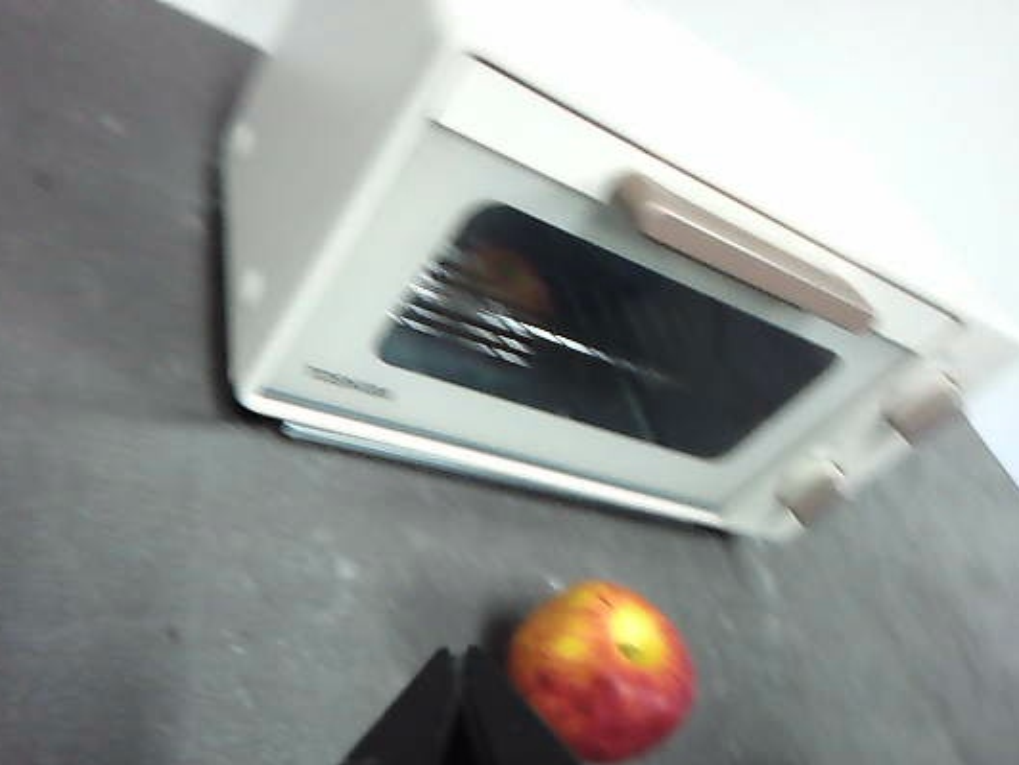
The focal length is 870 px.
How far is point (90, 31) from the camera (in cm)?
55.9
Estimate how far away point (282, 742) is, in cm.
31.6
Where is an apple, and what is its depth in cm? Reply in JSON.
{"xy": [600, 668], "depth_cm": 34.6}
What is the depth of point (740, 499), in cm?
51.9
